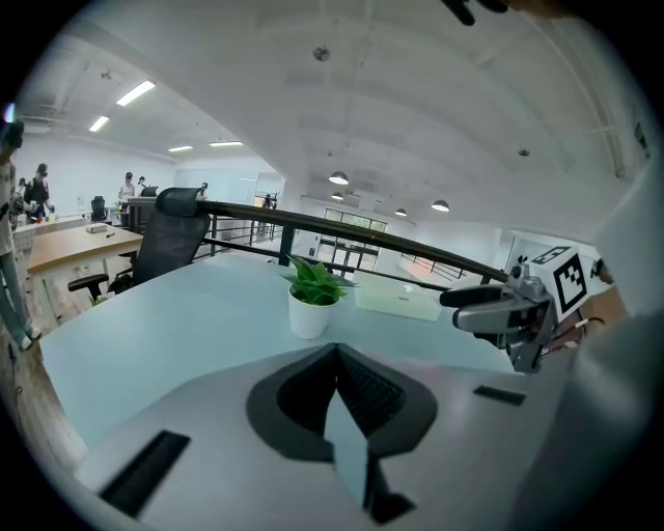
Q1. Is the potted plant at <309, 298> farther from the camera than point <433, 217>?
A1. no

Q2. Is point <457, 266> or is point <376, 166> the farther one from the camera?
A2. Probably point <376, 166>.

Q3. What's the distance between point <433, 217> and the potted plant at <309, 298>?
A3. They're about 23.1 feet apart.

Q4. What is the range offset of point <429, 137> behind point <342, 317>?
A4. By about 7.1 feet.

